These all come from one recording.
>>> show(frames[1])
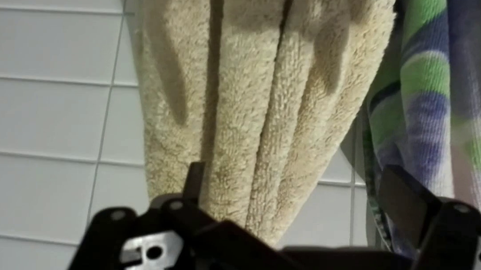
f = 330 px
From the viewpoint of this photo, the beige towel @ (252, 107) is 174 millimeters away.
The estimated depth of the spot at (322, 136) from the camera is 208 millimeters.
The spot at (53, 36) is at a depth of 309 millimeters.
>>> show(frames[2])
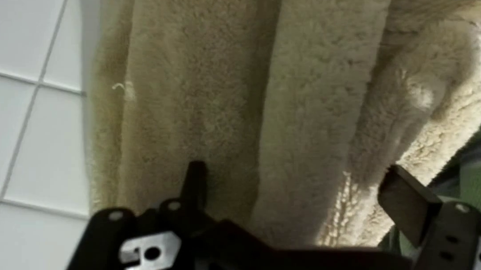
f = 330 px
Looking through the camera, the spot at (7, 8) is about 196 millimeters away.
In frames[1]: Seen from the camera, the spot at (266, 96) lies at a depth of 180 millimeters.
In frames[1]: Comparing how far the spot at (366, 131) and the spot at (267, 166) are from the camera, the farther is the spot at (366, 131).
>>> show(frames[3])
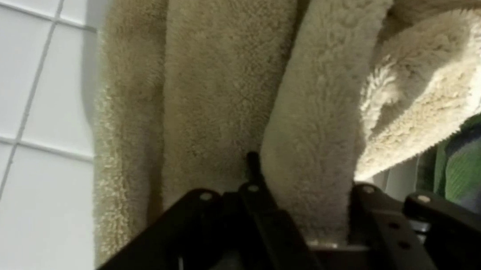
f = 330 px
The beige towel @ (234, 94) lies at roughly 142 millimeters from the camera.
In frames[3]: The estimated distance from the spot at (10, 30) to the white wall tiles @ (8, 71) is 23 millimeters.
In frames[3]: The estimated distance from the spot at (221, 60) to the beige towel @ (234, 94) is 15 millimeters.
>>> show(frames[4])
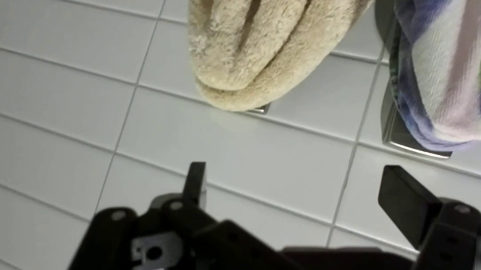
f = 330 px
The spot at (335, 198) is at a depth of 285 millimeters.
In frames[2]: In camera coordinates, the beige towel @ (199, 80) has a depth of 143 millimeters.
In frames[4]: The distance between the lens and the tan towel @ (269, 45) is 214 millimeters.
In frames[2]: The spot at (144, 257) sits 109 millimeters from the camera.
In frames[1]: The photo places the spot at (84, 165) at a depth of 287 millimeters.
